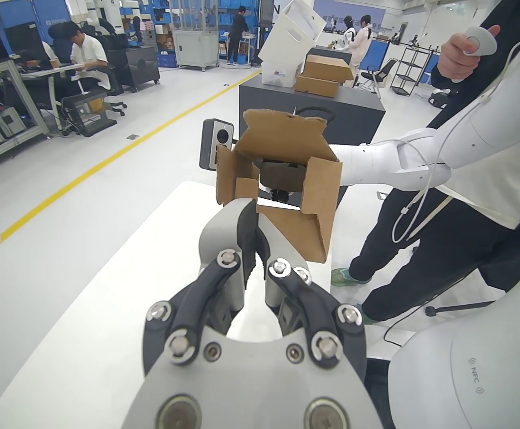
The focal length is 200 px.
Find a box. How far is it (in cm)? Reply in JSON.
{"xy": [327, 88], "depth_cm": 94.1}
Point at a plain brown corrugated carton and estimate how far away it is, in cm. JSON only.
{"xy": [311, 231], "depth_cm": 14.8}
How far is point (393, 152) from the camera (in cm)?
36.0
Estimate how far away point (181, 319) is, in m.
0.067
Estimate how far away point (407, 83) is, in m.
5.429
